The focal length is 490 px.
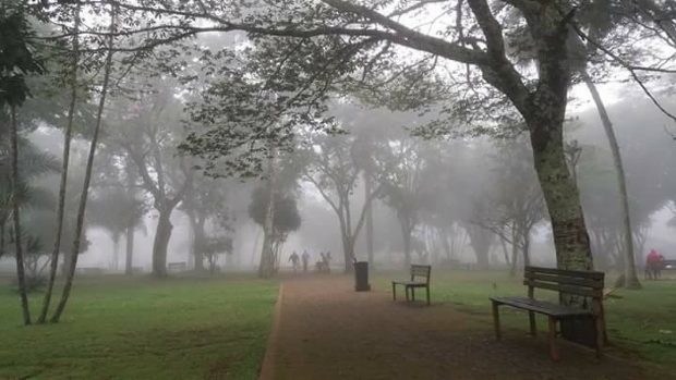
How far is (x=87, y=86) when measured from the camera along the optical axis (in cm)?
853

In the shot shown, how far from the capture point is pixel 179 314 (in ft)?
35.8

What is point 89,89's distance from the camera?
883 cm

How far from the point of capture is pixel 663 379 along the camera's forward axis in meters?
4.86

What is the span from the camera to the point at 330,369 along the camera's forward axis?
5457 millimetres

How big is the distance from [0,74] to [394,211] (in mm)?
45112

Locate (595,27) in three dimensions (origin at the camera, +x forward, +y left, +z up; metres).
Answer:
(11.59, -6.16, 3.88)

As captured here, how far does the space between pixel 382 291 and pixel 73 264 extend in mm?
9366

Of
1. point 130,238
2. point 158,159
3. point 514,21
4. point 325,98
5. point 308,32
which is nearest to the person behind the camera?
point 308,32

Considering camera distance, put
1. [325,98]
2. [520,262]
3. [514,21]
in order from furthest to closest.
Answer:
[520,262] > [514,21] > [325,98]

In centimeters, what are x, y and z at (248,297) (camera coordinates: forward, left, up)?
(1452, 269, -323)

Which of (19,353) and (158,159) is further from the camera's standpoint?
(158,159)

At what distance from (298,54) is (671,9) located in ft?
28.8

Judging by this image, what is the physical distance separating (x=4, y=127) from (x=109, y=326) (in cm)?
883

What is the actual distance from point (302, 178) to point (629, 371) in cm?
2921

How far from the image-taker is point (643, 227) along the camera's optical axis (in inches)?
1572

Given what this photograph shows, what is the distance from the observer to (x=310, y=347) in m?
6.66

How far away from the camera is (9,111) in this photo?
12.3 metres

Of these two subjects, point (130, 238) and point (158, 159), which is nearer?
point (158, 159)

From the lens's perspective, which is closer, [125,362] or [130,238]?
[125,362]

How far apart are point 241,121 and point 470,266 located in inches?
1436

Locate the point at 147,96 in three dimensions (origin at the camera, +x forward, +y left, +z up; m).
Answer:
(27.97, 10.97, 5.40)

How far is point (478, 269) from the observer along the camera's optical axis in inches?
1517
